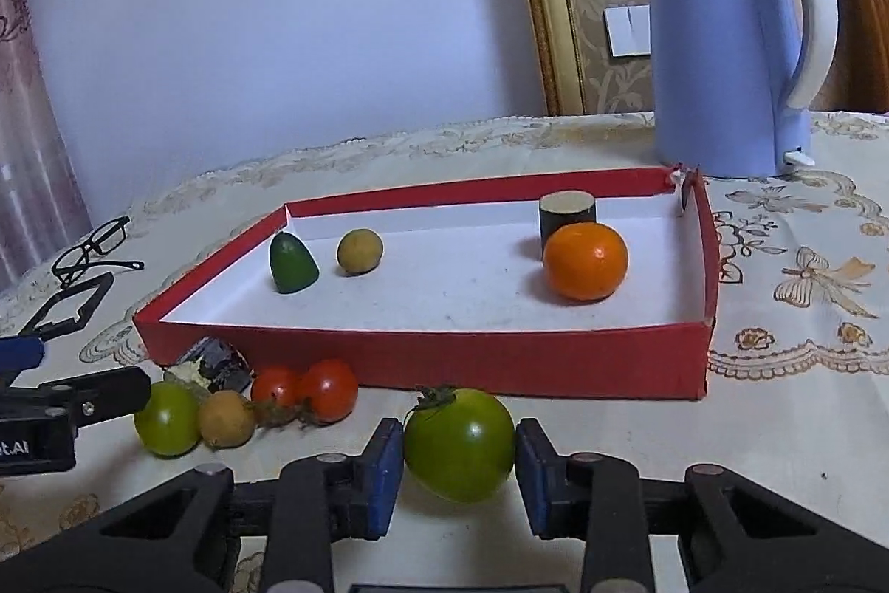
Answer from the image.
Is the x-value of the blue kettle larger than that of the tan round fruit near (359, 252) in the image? yes
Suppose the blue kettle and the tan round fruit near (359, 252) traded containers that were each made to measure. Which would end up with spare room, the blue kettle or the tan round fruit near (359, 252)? the tan round fruit
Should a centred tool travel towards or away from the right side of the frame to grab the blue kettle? towards
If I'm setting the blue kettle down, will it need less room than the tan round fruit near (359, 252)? no
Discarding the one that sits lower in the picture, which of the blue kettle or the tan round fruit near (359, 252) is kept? the blue kettle
